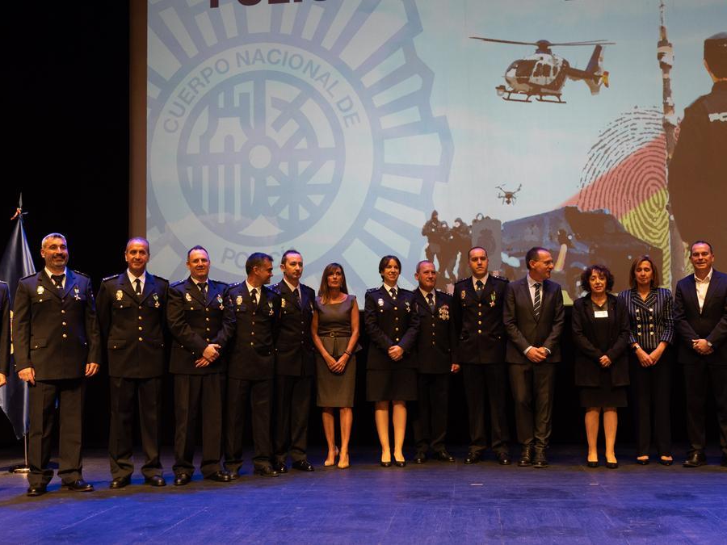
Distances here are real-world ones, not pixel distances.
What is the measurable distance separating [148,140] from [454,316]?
9.45 ft

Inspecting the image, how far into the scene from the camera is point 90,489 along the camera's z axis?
4894mm

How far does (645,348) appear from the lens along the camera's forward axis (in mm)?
5717

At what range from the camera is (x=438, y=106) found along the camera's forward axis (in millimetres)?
6512

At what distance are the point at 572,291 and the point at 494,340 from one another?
84cm

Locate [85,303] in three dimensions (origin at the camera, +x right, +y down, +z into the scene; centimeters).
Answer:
(-164, 18, 504)

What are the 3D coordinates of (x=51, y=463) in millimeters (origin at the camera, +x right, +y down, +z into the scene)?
(-2224, 1364, 6084)

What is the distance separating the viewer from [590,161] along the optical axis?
6.34m

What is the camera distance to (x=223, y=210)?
671 cm

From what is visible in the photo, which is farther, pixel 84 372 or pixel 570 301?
pixel 570 301

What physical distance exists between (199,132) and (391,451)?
9.60 feet

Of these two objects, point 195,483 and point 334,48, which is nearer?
point 195,483

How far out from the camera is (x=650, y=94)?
6.31 meters

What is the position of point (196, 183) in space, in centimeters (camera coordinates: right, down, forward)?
(-132, -70, 678)

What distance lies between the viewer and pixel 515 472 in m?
5.42

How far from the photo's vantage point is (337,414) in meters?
7.19

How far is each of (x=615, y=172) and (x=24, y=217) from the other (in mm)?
4725

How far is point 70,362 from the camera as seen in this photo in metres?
4.91

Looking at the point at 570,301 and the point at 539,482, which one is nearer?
the point at 539,482

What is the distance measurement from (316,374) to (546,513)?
2309 mm

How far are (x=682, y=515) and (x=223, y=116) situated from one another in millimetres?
4468
